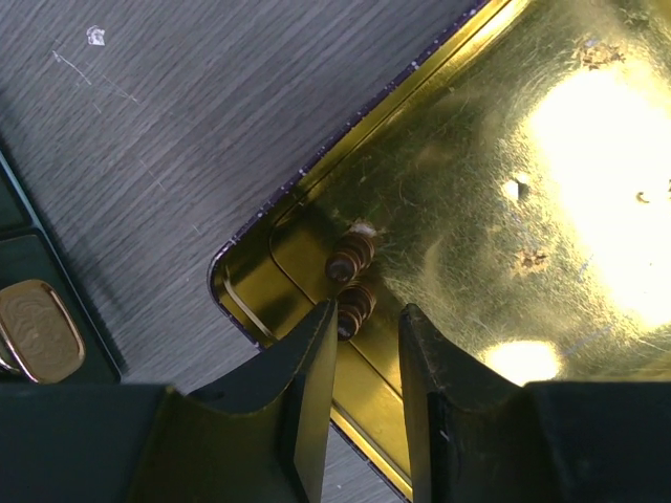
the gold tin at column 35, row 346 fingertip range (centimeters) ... 12.0
